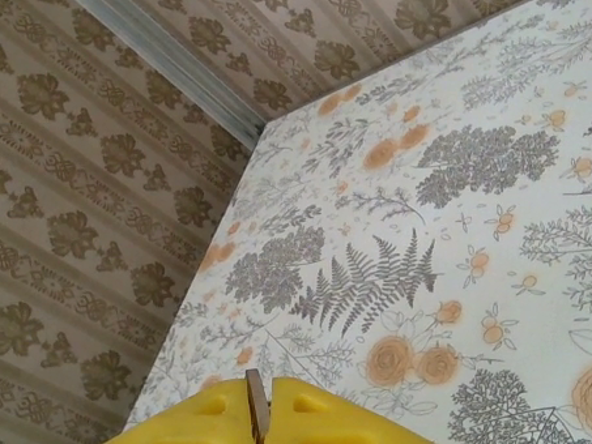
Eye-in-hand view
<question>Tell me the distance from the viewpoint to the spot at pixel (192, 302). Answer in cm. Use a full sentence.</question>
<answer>The spot at pixel (192, 302) has a depth from the camera of 65.7 centimeters.</answer>
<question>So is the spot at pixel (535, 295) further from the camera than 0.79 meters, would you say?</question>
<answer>No.</answer>
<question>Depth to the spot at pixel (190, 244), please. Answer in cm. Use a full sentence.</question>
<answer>From the lens, the spot at pixel (190, 244) is about 78.9 centimeters away.</answer>
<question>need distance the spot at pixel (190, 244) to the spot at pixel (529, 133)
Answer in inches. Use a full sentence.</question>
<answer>The distance from the spot at pixel (190, 244) to the spot at pixel (529, 133) is 20.5 inches.</answer>
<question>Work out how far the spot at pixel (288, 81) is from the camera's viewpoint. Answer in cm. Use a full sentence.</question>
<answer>From where the picture was taken, the spot at pixel (288, 81) is about 78.3 centimeters away.</answer>
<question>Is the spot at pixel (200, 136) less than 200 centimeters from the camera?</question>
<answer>Yes.</answer>
